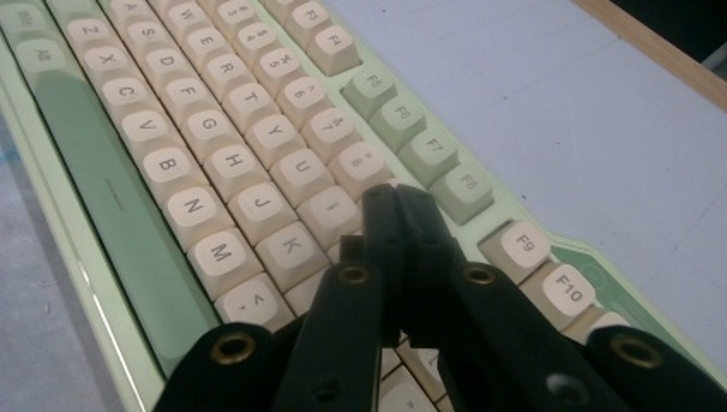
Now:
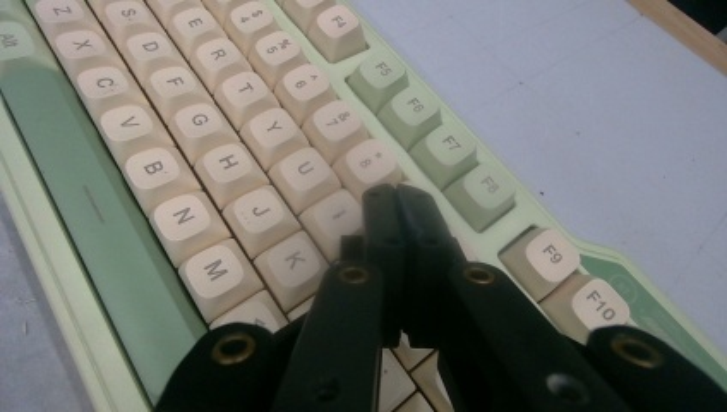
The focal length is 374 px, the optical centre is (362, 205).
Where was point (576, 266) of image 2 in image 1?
[548, 254]
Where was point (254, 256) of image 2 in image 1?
[255, 243]
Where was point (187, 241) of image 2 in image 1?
[196, 227]
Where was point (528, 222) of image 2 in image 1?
[506, 216]
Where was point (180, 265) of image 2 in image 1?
[189, 248]
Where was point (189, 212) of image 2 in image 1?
[198, 202]
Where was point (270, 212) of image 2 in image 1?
[270, 203]
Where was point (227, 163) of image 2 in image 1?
[232, 161]
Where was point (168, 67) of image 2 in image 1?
[182, 79]
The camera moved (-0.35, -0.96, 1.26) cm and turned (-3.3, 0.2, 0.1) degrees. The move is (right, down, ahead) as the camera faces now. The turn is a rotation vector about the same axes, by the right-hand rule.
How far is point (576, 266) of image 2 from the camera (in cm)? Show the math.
Match in image 1: (548, 254)
Lens distortion: small
Without the rotation = (548, 254) rotated by (3.3, -0.2, -0.1) degrees = (545, 232)
Parallax in y = 232 - 266 = -34 px
Pixels from centre = 232 - 205 = 27 px
Depth = (focal length * move down - pixels from centre * move ahead) / parallax = (374 * (-0.96) - 27 * 1.26) / (-34) = (-359.04 - 34.02) / (-34) = -393.06 / (-34) = 11.6 cm
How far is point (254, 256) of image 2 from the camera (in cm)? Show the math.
Match in image 1: (255, 243)
Lens distortion: small
Without the rotation = (255, 243) rotated by (3.3, -0.2, -0.1) degrees = (254, 222)
Parallax in y = 222 - 256 = -34 px
Pixels from centre = 222 - 205 = 17 px
Depth = (focal length * move down - pixels from centre * move ahead) / parallax = (374 * (-0.96) - 17 * 1.26) / (-34) = (-359.04 - 21.42) / (-34) = -380.46 / (-34) = 11.2 cm
